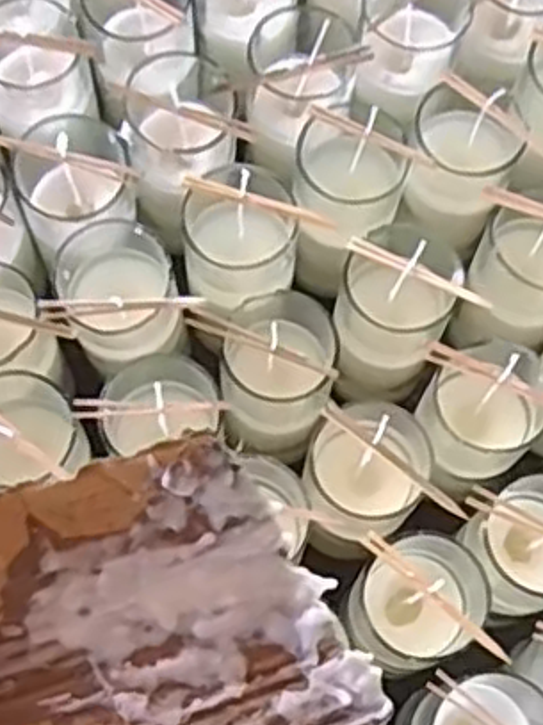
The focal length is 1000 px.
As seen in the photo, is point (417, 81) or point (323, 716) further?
point (417, 81)

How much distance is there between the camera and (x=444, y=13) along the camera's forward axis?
65.4 centimetres

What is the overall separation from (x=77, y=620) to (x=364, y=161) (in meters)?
0.36

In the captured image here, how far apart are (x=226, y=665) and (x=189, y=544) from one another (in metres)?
0.05

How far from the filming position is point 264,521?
1.248 ft

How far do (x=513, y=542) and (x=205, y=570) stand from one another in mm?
252

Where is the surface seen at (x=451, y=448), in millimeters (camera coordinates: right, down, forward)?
(105, 52, 588)

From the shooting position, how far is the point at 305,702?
1.198 feet

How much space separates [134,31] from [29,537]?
0.40m

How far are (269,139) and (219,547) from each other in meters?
0.34

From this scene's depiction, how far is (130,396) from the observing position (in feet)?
1.80

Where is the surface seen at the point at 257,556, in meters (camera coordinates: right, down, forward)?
(-0.006, 0.076, 0.381)

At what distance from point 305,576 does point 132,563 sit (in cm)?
6.7

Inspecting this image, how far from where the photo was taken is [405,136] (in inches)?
24.04

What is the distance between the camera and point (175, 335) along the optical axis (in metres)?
0.61

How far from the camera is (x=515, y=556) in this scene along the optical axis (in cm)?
56.9

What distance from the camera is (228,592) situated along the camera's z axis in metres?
0.38

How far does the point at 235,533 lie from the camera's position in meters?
0.38

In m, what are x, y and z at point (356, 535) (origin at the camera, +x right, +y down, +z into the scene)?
(0.045, 0.092, 0.520)
